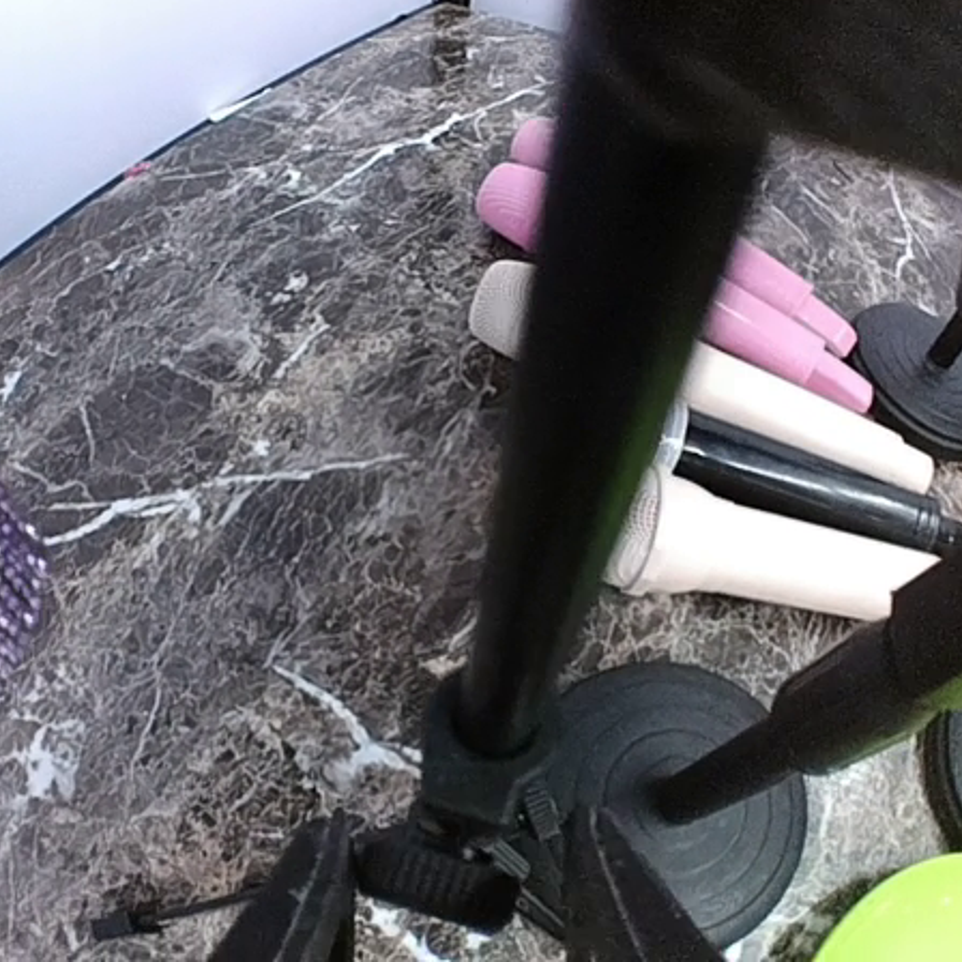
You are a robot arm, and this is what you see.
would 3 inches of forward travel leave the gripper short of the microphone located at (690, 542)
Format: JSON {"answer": true}
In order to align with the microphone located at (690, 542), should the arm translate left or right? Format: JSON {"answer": "right"}
